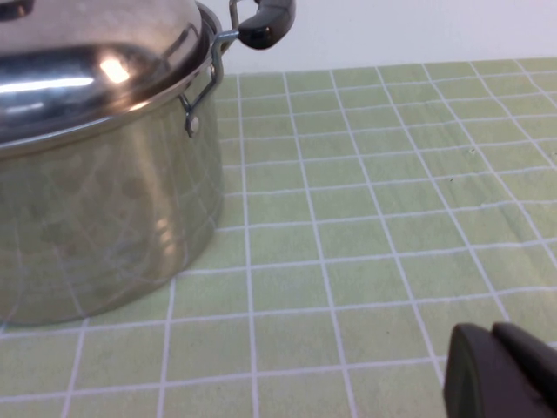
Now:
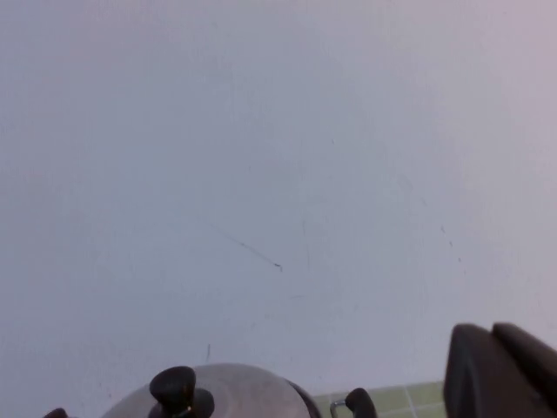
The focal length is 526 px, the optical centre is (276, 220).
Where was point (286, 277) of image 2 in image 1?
out of view
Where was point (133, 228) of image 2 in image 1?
out of view
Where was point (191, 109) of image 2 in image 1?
out of view
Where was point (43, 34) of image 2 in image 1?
out of view
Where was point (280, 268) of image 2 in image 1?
out of view
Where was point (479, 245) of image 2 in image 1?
out of view
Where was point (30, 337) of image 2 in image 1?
out of view
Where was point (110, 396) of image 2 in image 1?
out of view
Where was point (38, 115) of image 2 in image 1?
out of view
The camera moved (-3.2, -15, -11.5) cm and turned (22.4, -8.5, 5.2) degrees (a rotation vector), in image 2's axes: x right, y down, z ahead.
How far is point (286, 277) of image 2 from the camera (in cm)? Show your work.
Same point in image 1: out of view, so can't triangulate
Estimated depth ≈ 64.1 cm
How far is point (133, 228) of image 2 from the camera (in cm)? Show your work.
Same point in image 1: out of view, so can't triangulate
Estimated depth ≈ 61.1 cm
